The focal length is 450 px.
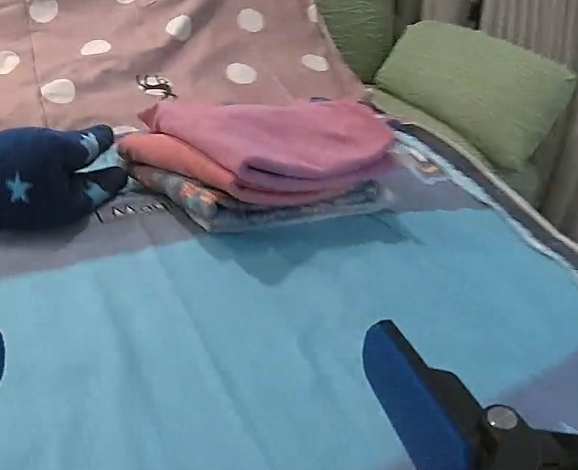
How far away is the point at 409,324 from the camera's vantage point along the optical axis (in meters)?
0.337

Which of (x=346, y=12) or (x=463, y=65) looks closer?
(x=463, y=65)

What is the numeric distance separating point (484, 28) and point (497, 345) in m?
1.120

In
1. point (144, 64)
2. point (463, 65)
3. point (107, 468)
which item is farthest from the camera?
point (463, 65)

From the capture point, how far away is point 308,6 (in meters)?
1.087

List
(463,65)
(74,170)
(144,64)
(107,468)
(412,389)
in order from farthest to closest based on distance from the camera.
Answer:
(463,65), (144,64), (74,170), (107,468), (412,389)

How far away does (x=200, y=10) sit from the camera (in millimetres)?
946

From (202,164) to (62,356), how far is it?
0.643ft

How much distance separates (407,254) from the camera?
0.425 m

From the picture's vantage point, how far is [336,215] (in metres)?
0.452

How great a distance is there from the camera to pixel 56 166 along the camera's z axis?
0.356 metres

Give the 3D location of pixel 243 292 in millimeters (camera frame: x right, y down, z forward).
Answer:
(-34, 44, 340)

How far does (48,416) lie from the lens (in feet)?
0.721

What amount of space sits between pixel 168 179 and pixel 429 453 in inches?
14.92

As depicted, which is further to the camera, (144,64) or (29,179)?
(144,64)

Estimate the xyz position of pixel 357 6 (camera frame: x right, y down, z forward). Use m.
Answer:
(0.234, -0.662, 1.195)

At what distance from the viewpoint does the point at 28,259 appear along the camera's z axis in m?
0.334

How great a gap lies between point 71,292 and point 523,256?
0.507m

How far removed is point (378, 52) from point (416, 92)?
0.800 feet

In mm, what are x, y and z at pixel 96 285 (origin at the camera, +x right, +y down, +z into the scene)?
(-146, 41, 319)

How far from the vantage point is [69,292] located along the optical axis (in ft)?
1.008

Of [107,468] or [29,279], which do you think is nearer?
[107,468]

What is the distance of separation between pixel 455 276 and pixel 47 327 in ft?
1.183
